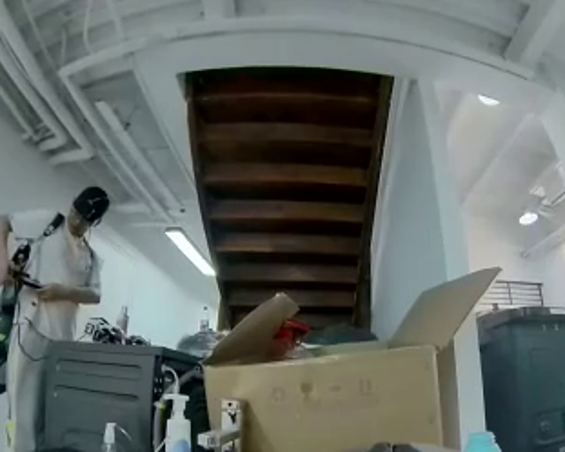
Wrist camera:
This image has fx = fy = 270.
the surface at (260, 385) distance from lens (metres) = 0.52
closer: the surface at (251, 394) or the staircase @ (287, 182) = surface at (251, 394)
